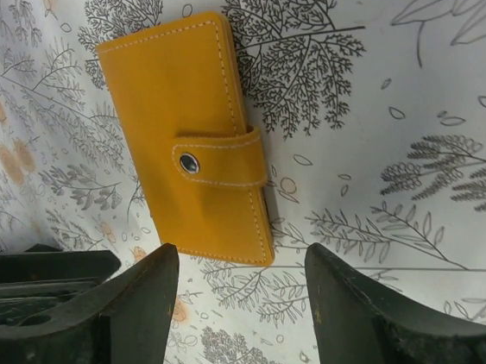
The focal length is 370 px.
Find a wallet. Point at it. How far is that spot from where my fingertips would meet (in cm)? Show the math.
Where the fingertips would meet: pixel (241, 251), depth ≈ 14.9 cm
Wallet: pixel (170, 65), depth ≈ 14.1 cm
Forward = object depth - fingertip depth = 14.1 - 14.9 = -0.8 cm
Right of the fingertips ≈ -2.7 cm
Down from the fingertips ≈ -7.1 cm
Total distance = sqrt(forward^2 + right^2 + down^2) = sqrt((-0.8)^2 + (-2.7)^2 + (-7.1)^2) = 7.6 cm
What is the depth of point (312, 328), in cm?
18.6
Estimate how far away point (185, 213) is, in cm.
17.7
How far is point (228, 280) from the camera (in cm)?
21.1
